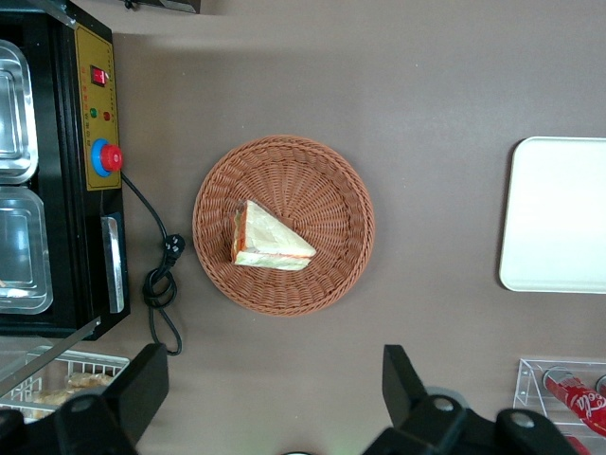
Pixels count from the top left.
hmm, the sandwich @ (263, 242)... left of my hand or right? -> left
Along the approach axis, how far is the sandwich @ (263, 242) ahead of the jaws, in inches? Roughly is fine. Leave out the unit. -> 15
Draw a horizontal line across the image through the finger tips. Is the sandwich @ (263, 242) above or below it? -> above
